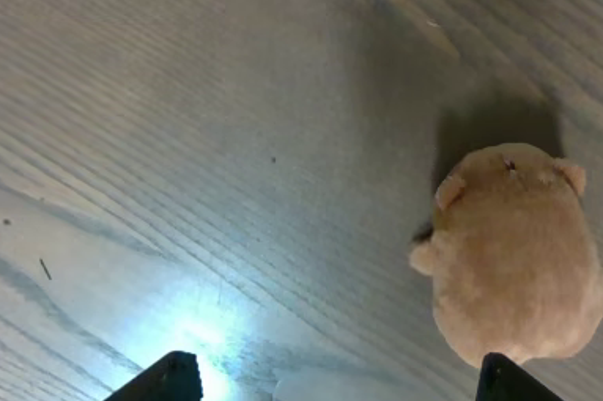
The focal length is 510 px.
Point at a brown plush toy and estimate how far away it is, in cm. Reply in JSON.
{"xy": [506, 255], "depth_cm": 22.0}
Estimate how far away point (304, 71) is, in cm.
29.3
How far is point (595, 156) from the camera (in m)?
0.301
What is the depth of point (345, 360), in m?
0.302
